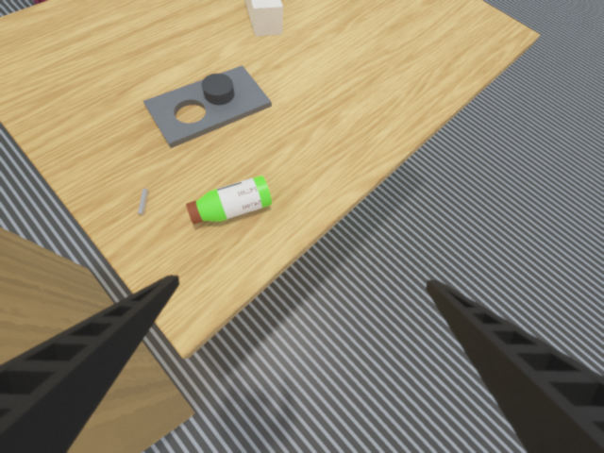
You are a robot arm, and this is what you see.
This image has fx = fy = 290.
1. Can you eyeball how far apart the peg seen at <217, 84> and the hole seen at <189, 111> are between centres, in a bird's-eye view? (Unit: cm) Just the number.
6
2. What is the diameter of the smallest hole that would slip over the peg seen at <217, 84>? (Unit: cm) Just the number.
5
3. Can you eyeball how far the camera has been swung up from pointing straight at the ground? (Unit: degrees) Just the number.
24
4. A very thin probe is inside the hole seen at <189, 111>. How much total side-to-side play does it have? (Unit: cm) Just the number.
5
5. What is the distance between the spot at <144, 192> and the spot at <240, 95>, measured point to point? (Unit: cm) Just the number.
23
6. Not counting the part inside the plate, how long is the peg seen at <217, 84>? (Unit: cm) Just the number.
2
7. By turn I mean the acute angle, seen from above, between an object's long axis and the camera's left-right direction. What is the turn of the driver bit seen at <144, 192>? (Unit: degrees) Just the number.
88
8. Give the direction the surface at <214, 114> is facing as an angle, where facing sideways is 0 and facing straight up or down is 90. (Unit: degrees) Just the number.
90
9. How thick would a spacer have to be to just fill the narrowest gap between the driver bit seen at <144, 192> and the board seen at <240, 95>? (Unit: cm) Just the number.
8
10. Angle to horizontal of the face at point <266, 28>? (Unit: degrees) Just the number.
90
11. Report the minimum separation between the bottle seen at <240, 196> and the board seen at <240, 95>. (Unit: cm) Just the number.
12
